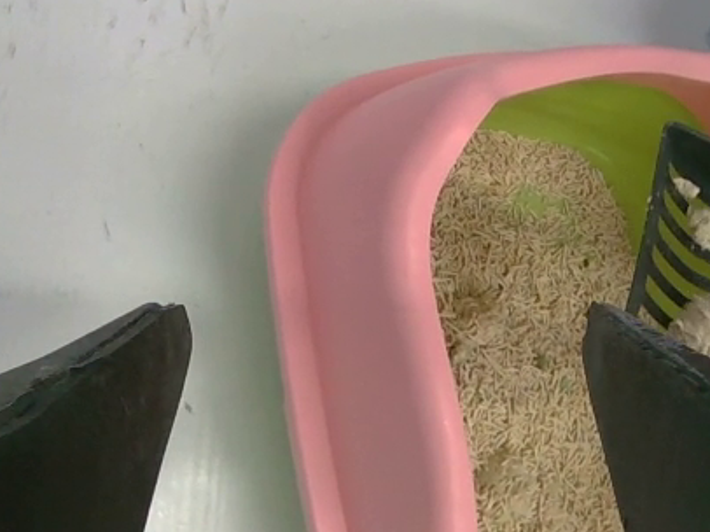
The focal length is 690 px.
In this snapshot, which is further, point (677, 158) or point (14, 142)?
point (14, 142)

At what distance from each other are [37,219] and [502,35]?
0.967 ft

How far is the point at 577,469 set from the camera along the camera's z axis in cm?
38.8

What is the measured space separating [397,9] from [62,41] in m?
0.188

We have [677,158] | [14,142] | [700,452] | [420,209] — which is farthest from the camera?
[14,142]

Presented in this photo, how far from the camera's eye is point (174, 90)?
344 mm

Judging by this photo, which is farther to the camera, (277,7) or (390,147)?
(277,7)

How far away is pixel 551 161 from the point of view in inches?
16.45

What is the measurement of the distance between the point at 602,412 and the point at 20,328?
258mm

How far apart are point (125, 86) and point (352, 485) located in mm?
218

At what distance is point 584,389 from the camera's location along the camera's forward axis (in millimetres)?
403

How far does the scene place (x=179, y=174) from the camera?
0.340m

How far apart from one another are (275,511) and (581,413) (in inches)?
7.23

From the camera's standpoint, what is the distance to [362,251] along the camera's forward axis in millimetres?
236

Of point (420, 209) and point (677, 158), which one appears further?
point (677, 158)

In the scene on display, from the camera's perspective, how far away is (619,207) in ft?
1.418

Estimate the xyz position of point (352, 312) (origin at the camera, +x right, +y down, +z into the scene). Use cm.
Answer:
(-0.1, 1.6, 24.3)

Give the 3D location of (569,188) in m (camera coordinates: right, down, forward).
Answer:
(0.135, -0.049, 0.424)

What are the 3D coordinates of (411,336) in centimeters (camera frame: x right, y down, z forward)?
(1.8, 2.3, 22.1)

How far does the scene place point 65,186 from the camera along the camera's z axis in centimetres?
31.9

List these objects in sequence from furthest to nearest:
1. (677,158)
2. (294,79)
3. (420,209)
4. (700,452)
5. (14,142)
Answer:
(294,79)
(14,142)
(677,158)
(420,209)
(700,452)

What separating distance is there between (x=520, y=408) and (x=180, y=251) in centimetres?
19.6

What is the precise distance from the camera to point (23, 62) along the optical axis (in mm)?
319
